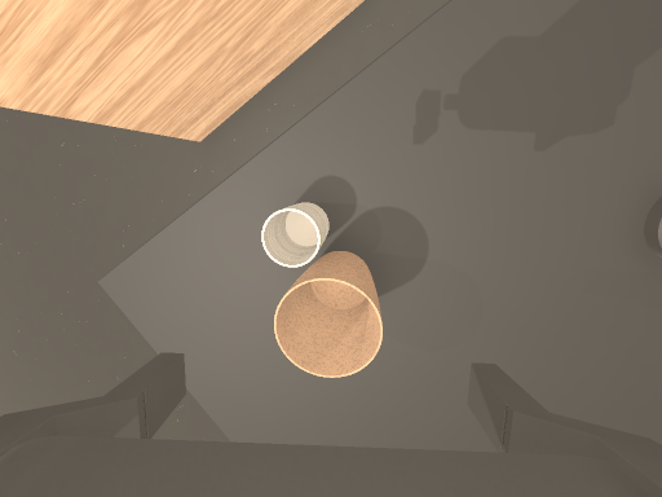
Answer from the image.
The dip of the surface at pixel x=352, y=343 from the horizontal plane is 87°.
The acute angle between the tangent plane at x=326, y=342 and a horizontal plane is 86°.
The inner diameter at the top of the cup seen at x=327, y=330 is 0.095 metres.
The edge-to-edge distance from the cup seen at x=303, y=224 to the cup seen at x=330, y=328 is 0.006 metres.
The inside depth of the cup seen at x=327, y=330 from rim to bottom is 0.122 metres.
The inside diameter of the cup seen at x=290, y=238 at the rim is 0.056 metres.
